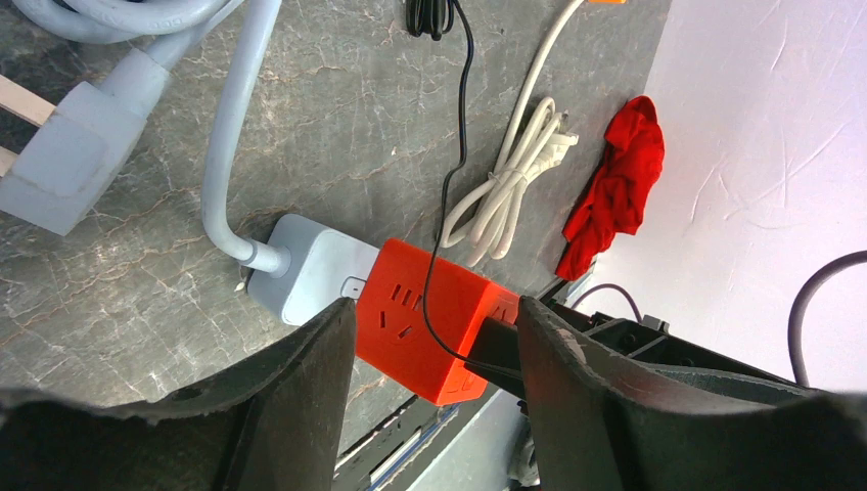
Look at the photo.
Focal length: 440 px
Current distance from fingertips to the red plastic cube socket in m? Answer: 0.061
